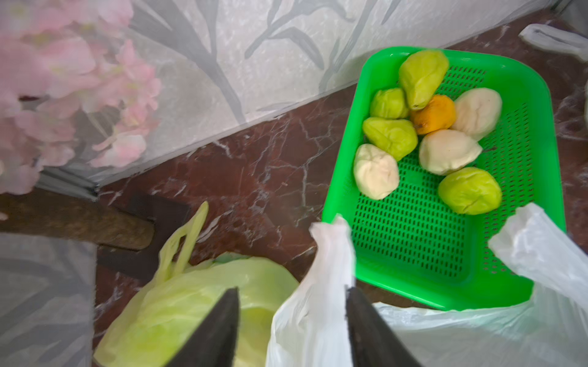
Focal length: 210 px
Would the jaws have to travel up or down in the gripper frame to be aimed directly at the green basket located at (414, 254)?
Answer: down
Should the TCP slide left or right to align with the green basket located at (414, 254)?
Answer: right
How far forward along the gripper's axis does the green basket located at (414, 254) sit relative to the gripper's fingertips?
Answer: 18.6 cm
